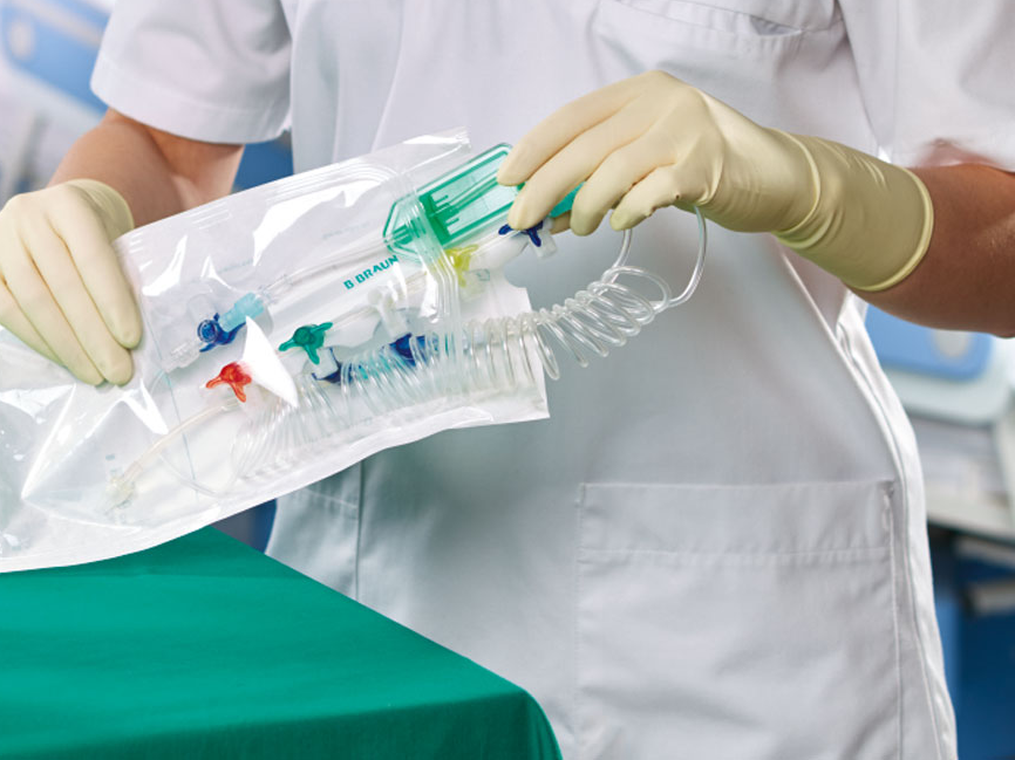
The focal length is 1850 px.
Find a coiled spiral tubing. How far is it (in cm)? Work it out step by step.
Position in the image: (440, 371)
Edges: (121, 488), (702, 264)
Apparent size = sqrt((702 - 121)^2 + (488 - 264)^2) = 623 px
Physical size: about 32.4 cm
Distance = focal length * physical size / apparent size = 1850 * 32.4 / 623 = 96.2 cm
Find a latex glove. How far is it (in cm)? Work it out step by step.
Position in the image: (720, 177)
Edges: (526, 135), (931, 226)
Apparent size = sqrt((931 - 526)^2 + (226 - 135)^2) = 415 px
Physical size: about 22.2 cm
Distance = focal length * physical size / apparent size = 1850 * 22.2 / 415 = 99.0 cm
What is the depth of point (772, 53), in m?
1.076
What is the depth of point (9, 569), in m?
0.902
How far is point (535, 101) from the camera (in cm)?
111.0
